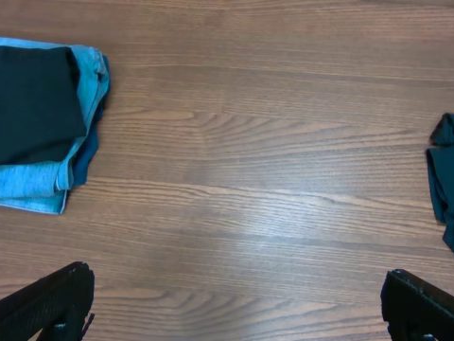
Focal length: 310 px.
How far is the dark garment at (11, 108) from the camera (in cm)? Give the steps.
Real size ≈ 15.6 cm
Opposite edges: (11, 47), (11, 164)
Size in pixels = 164 − 47 = 117 px
Depth = focal length × real size / size in pixels = 310 × 15.6 / 117 = 41.3 cm
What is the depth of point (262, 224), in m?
0.48
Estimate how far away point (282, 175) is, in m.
0.50
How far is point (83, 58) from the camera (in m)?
0.44
